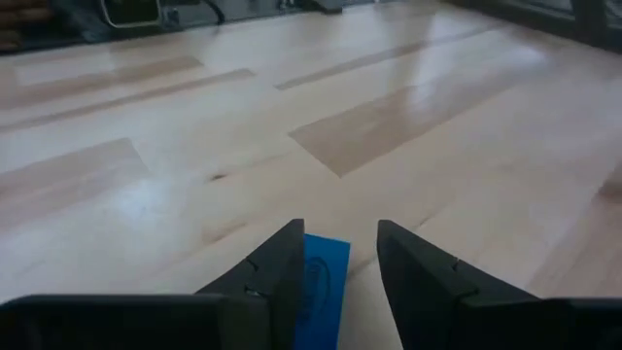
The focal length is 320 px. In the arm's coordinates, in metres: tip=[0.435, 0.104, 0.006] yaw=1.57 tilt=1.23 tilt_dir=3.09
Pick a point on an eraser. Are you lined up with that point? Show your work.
Eraser: at (321, 280)
Spot straight below the gripper: (339, 240)
Error right in the image: about -0.007 m
Error up in the image: about -0.016 m
Image right, in the arm's axes = (cos(yaw), sin(yaw)) = (cos(1.57), sin(1.57)) = (0.001, 1.000)
Image up, in the arm's axes = (-sin(yaw), cos(yaw)) = (-1.000, 0.001)
Move = error right * image right + error up * image up = -0.007 * (0.001, 1.000) + (-0.016) * (-1.000, 0.001) = (0.016, -0.007) m
Target = tip + move = (0.435, 0.104) + (0.016, -0.007) = (0.451, 0.097) m
Length of the move = sqrt(0.016^2 + (-0.007)^2) = 0.017 m
Lined up (within 0.02 m)? 0.017 < 0.02, so yes
